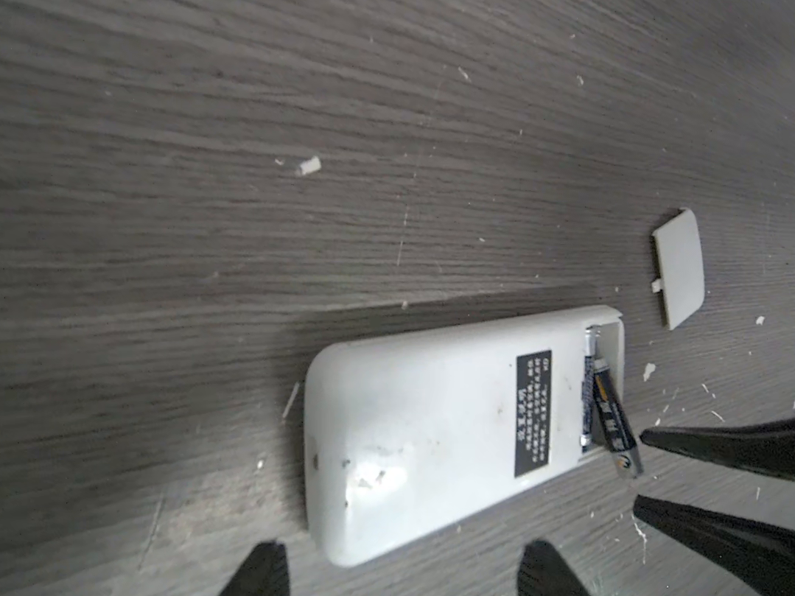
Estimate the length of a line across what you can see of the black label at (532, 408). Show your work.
Actual size ≈ 3.6 cm
Opposite edges: (531, 470), (534, 354)
Size in the image = √((534 − 531)² + (470 − 354)²) = 116 px
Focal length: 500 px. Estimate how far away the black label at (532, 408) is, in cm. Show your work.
Depth = focal length × actual size / size in the image = 500 × 3.6 / 116 = 15.5 cm
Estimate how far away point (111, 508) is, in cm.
10.7
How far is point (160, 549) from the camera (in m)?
0.114
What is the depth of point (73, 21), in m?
0.096
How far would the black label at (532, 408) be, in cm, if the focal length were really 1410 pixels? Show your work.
Depth = focal length × actual size / size in the image = 1410 × 3.6 / 116 = 43.8 cm
